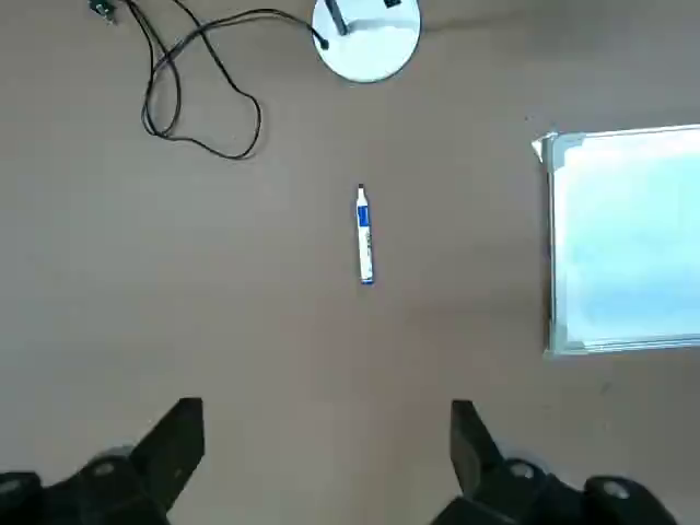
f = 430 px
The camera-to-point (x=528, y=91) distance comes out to 0.553 m.
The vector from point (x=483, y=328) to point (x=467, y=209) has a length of 0.168 m.
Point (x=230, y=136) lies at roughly 0.580 m from the camera.
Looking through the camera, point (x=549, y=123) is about 0.557 m away.
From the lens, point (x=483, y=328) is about 0.593 m away.
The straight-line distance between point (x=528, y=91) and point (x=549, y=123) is 0.050 m.
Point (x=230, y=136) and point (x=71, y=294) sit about 0.331 m from each other.
